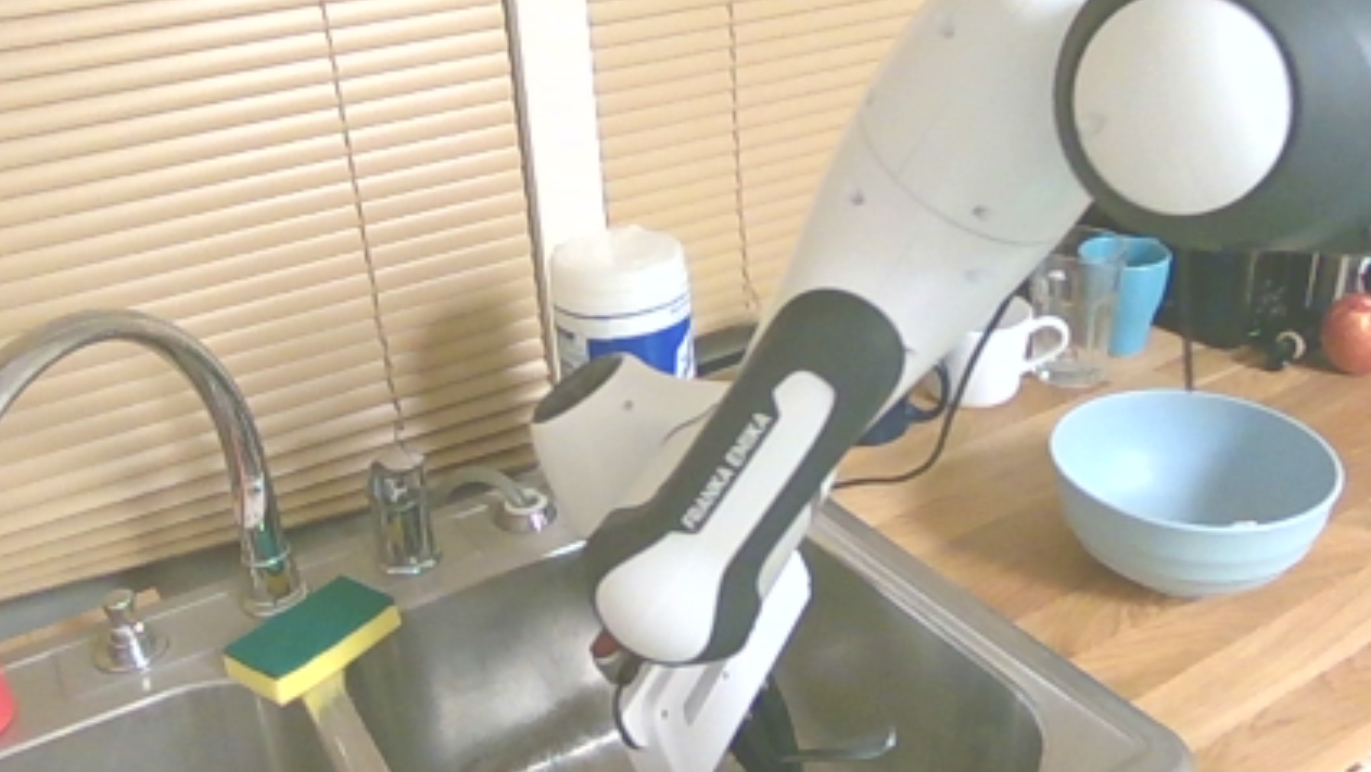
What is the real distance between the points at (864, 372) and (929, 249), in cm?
6.0
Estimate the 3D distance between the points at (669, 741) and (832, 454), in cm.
28.5
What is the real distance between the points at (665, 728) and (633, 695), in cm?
2.7
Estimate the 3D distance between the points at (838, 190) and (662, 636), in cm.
24.9
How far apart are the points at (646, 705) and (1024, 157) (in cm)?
42.6
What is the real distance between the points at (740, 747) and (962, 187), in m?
0.489
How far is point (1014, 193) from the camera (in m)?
0.525
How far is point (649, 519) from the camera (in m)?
0.647
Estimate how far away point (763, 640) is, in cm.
87.5
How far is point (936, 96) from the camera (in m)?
0.520
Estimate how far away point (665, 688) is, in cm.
78.9
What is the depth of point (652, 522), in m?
0.645
